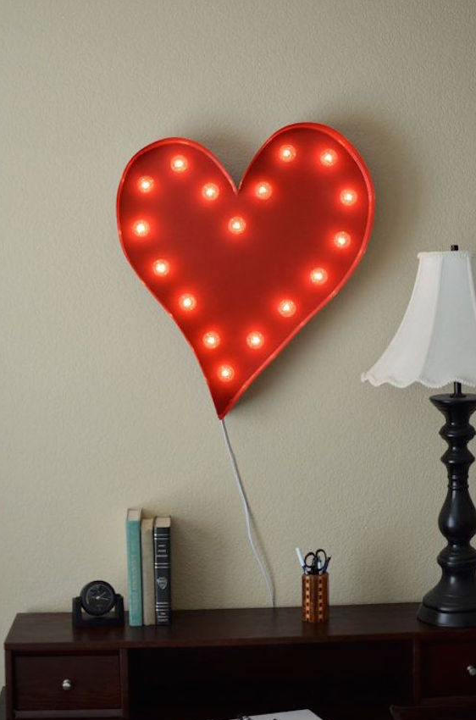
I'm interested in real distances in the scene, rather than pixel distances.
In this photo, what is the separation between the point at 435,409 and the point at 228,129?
2.76 ft

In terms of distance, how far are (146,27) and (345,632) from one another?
1467 millimetres

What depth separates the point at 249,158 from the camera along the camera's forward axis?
2411 millimetres

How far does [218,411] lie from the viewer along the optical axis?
2387 mm

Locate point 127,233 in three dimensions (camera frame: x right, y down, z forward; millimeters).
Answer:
(-257, -294, 2346)

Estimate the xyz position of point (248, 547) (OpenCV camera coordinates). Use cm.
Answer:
(3, 46, 245)

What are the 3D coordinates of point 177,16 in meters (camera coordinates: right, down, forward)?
(-0.14, -0.81, 2.39)

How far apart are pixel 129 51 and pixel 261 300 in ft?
2.18

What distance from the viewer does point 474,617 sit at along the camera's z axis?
2.22 metres

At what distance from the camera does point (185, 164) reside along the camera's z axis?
2.35 m

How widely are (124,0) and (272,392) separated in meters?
0.99

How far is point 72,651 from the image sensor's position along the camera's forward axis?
218 cm

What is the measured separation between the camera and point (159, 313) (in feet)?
7.90

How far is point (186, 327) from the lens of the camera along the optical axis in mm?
2363

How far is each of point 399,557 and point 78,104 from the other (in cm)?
134

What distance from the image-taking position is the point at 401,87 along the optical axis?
2428 millimetres

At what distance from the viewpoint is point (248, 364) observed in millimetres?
2373

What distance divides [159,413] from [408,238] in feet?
2.42
